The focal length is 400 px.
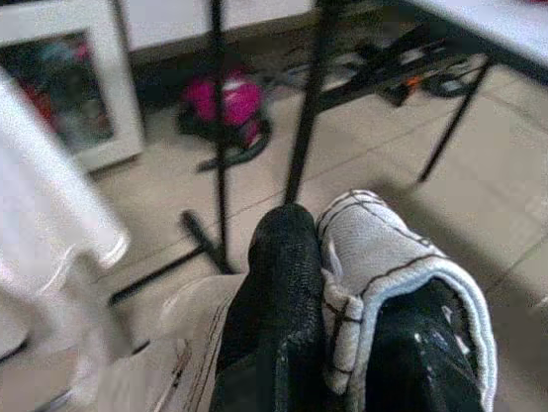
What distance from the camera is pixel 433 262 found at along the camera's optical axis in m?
0.062

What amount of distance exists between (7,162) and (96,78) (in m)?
0.710

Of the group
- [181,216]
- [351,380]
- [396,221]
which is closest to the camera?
[351,380]

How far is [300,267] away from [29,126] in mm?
295

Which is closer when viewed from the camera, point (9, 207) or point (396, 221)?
point (396, 221)

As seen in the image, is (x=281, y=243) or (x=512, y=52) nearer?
(x=281, y=243)

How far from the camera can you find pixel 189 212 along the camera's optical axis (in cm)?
98.3

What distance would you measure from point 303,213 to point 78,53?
0.953m

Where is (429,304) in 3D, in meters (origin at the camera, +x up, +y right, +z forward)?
(-0.015, 0.024, 0.061)

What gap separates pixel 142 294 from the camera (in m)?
0.869

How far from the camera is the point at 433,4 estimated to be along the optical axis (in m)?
0.358

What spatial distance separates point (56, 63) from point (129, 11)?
0.195 m

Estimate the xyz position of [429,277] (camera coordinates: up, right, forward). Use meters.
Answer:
(-0.011, 0.025, 0.062)

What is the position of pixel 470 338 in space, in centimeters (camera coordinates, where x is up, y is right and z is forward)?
(-2.2, 3.3, 6.7)

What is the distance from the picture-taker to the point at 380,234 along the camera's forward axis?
7.5 cm

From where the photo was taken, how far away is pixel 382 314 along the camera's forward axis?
0.060 meters

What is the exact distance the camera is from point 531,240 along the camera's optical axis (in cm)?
103.0

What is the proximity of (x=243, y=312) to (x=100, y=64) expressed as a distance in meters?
0.974

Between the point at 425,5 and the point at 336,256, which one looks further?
the point at 425,5

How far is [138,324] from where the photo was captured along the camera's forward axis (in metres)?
0.834

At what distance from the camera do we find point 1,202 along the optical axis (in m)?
0.322

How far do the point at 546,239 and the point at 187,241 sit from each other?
0.929m

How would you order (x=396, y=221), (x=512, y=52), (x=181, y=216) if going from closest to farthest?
(x=396, y=221), (x=512, y=52), (x=181, y=216)
